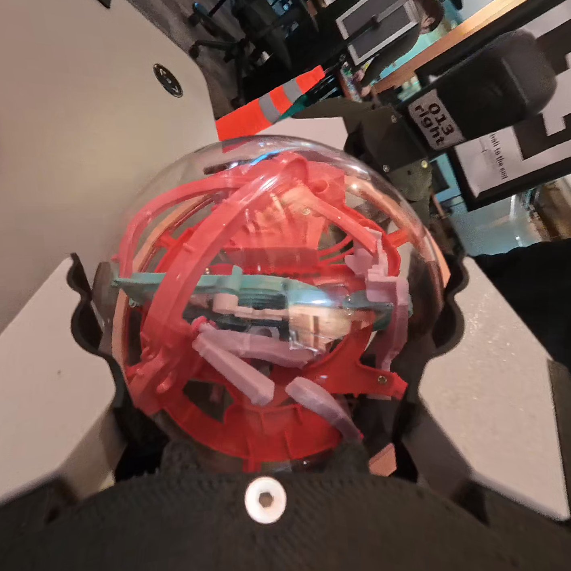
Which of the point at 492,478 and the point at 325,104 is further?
the point at 325,104

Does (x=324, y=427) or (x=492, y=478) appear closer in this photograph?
(x=492, y=478)

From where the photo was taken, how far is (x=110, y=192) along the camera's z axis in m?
0.21

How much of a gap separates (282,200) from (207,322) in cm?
4.9

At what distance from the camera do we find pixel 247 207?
11.3 centimetres

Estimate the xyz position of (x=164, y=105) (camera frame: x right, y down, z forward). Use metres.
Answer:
(-0.114, -0.169, 0.292)

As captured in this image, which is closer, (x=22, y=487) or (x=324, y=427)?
(x=22, y=487)

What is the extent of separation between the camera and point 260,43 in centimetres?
205.2

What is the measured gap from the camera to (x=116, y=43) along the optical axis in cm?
26.6

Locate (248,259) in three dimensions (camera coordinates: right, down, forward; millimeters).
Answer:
(-13, -9, 109)

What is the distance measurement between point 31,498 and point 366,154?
9.13 inches

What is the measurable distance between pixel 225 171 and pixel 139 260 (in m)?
0.05

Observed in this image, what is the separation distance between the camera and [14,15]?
19.1 centimetres

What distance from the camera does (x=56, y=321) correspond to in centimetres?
8.5

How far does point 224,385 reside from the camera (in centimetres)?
10.5

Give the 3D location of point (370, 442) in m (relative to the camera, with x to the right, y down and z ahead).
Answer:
(0.028, 0.053, 0.113)

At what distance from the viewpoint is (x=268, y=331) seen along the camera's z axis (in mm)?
105

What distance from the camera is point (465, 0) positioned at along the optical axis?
487.2 cm

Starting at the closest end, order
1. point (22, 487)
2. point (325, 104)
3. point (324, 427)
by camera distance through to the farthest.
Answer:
1. point (22, 487)
2. point (324, 427)
3. point (325, 104)

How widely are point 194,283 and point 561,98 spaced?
23.77 inches

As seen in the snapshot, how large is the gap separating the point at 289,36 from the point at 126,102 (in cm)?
237.4

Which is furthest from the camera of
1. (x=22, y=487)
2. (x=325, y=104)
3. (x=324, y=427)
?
(x=325, y=104)

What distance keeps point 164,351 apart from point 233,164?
7.6 cm
